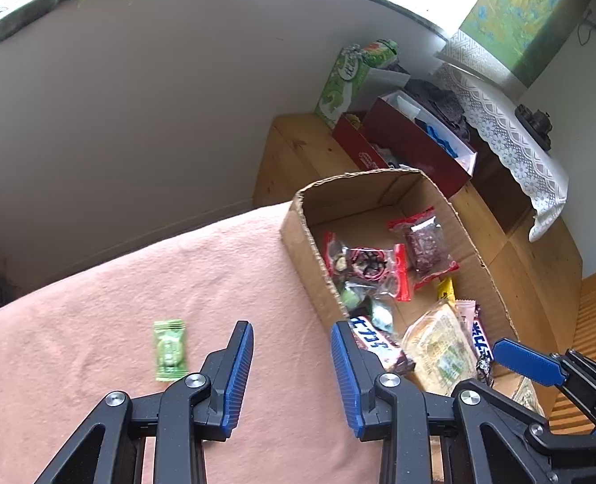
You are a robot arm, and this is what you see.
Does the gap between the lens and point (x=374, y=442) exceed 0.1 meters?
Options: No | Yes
Yes

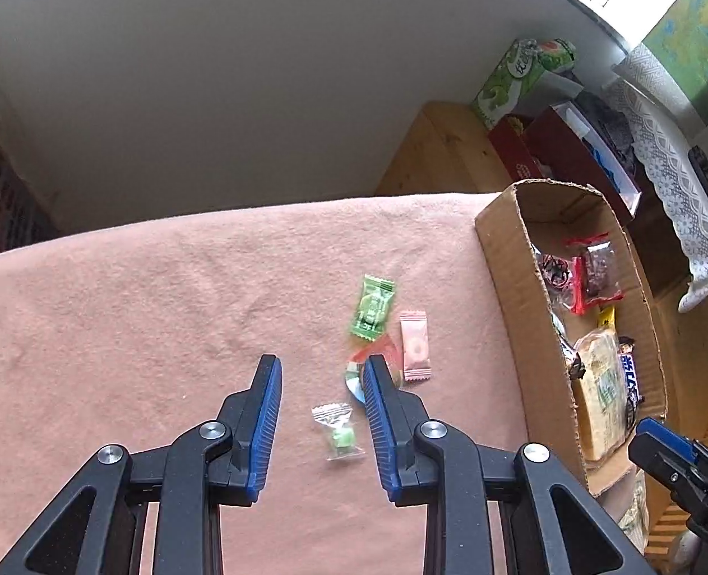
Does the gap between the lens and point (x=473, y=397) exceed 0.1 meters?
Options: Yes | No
Yes

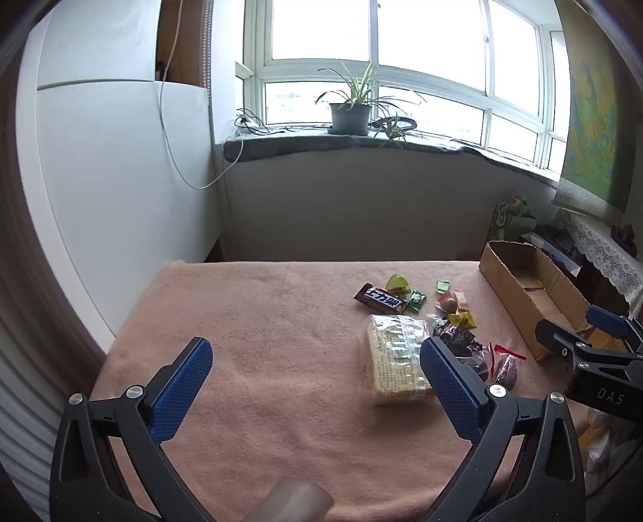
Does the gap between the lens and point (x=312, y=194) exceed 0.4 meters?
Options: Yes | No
Yes

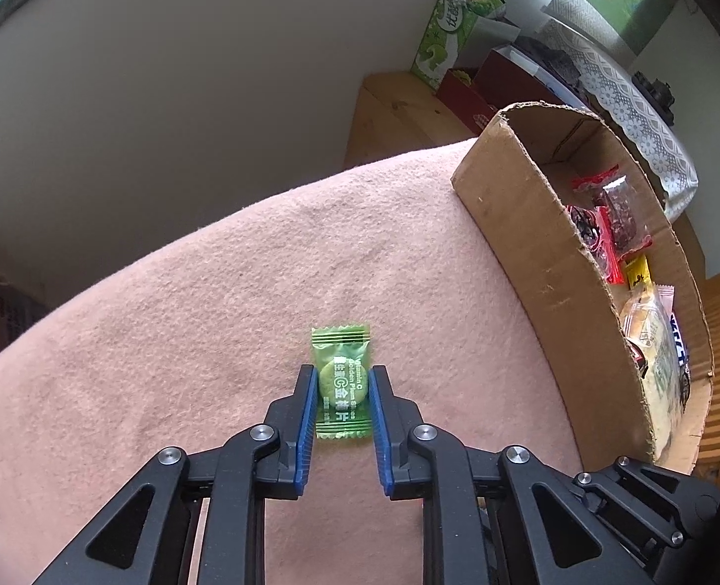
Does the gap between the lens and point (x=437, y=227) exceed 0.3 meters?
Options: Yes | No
No

